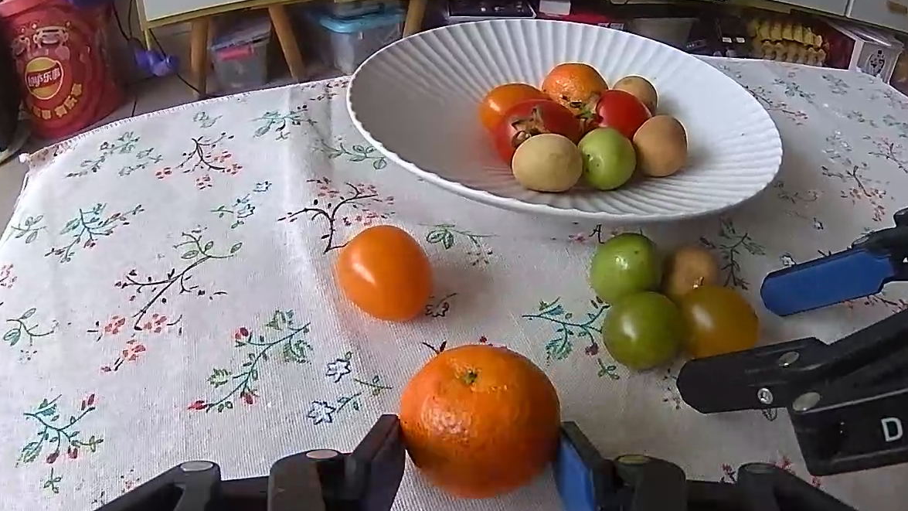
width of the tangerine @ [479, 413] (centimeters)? 3.8 cm
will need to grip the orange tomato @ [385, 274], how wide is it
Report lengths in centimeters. 3.4 cm
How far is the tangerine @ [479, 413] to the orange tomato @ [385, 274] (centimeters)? 7.8 cm
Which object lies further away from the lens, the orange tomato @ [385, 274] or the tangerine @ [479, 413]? The orange tomato
